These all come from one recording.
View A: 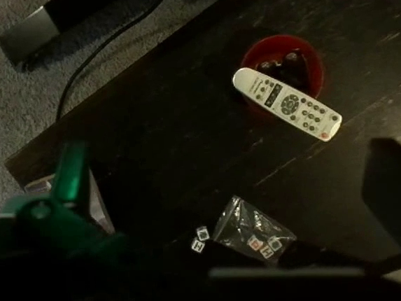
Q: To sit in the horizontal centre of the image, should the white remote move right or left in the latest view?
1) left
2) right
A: 1
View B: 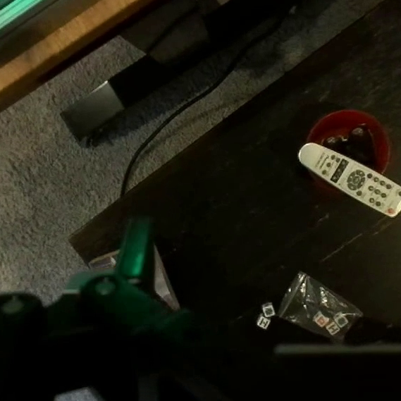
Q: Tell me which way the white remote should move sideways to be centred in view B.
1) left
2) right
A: 1
